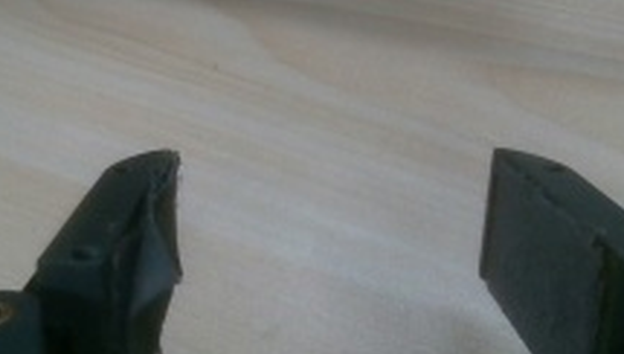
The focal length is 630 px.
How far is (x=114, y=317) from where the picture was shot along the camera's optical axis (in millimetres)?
69

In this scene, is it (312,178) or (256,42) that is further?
(256,42)

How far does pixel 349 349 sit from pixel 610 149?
0.251ft

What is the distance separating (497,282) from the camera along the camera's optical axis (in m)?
0.10

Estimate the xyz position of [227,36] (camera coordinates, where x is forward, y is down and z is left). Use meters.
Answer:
(0.180, -0.041, 0.024)

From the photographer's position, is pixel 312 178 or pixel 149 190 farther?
pixel 312 178

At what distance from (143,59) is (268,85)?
3.9 centimetres

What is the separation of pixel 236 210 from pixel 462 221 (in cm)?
5.3

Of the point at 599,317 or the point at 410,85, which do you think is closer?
the point at 599,317

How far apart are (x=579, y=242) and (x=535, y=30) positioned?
0.11 m

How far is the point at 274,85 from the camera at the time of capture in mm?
170

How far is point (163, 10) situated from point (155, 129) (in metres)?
0.04

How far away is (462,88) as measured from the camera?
163mm

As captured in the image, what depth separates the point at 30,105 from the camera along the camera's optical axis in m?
0.18

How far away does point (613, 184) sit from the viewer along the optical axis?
14.7 cm

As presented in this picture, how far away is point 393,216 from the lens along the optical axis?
0.489ft

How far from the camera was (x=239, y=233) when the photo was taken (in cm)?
15.1

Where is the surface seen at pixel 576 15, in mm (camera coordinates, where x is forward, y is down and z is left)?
(169, -43, -70)

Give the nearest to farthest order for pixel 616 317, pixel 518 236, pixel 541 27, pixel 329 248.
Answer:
1. pixel 616 317
2. pixel 518 236
3. pixel 329 248
4. pixel 541 27

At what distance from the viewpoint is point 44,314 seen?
6.7 cm

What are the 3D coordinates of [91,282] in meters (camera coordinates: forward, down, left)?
(0.067, 0.011, 0.024)

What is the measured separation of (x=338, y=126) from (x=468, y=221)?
0.132 feet

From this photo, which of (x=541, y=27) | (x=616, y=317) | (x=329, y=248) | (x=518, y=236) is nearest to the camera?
(x=616, y=317)
